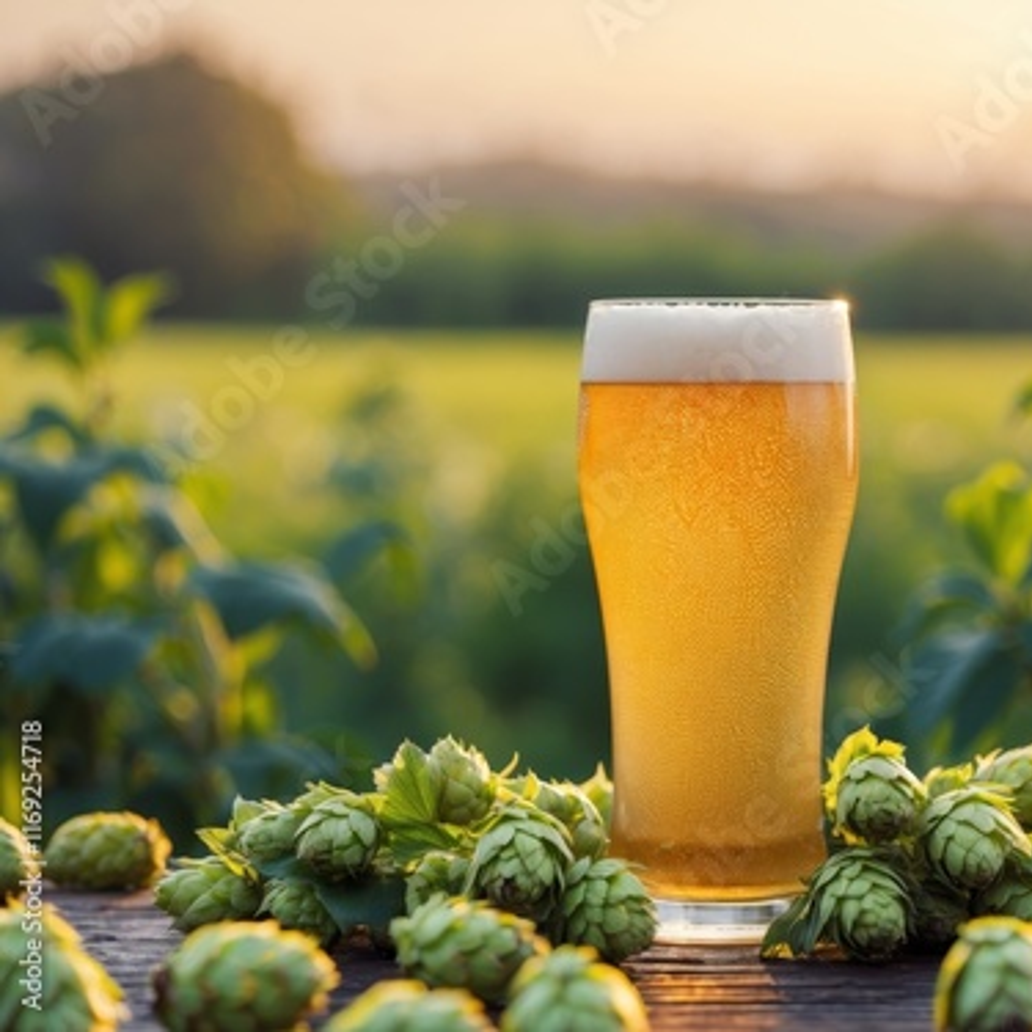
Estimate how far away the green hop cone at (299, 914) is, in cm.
53.4
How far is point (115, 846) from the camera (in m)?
0.643
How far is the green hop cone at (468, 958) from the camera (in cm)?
46.9
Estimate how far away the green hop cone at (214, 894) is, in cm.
55.4
